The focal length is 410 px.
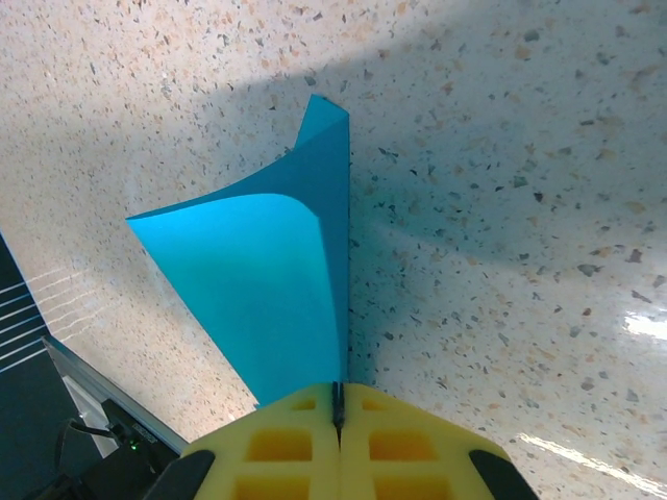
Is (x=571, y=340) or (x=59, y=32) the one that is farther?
(x=59, y=32)

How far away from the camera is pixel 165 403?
35.6cm

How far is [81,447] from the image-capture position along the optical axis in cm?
69.4

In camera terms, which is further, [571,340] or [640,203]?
[571,340]

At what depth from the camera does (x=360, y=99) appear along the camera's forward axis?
11.8 centimetres

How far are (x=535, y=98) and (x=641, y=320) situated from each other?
2.26 inches

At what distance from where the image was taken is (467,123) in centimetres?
10.1

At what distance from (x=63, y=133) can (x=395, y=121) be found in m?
0.246

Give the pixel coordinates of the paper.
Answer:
[271,282]

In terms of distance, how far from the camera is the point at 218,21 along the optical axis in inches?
5.48

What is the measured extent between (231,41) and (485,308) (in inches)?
4.77

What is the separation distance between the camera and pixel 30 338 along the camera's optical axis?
2.005ft

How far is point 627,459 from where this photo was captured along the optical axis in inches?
4.35

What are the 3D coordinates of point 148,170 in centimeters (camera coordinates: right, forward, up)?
(-9.7, 21.1, 4.4)

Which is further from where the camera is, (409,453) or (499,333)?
(499,333)

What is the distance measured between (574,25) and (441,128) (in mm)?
35

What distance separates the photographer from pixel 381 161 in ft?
0.398

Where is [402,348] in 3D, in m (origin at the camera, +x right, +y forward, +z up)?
(0.024, 0.147, -0.034)
